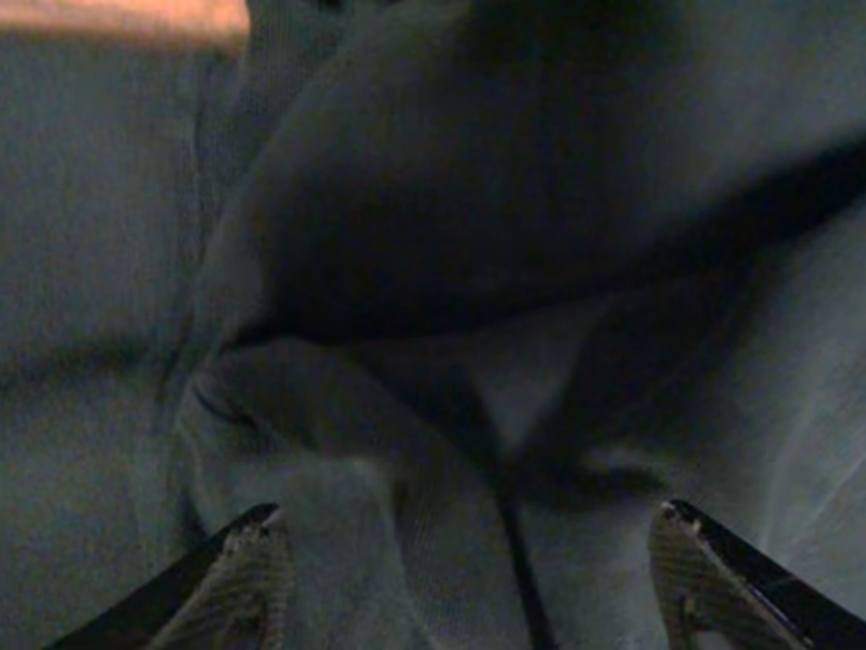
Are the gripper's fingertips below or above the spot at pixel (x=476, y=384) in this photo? In the photo, the gripper's fingertips are below the spot at pixel (x=476, y=384).
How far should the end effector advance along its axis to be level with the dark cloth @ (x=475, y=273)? Still 2.7 in.
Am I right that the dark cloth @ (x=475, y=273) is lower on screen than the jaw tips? No.
